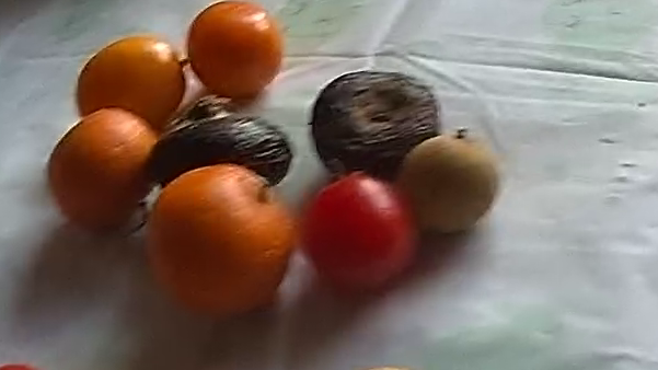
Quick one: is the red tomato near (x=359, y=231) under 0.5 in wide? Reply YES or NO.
NO
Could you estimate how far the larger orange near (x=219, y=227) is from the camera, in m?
approx. 0.156 m
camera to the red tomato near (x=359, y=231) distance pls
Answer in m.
approx. 0.162 m
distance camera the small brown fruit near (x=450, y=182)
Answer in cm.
approx. 17.1 cm
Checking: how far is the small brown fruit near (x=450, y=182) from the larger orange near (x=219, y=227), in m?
approx. 0.059 m
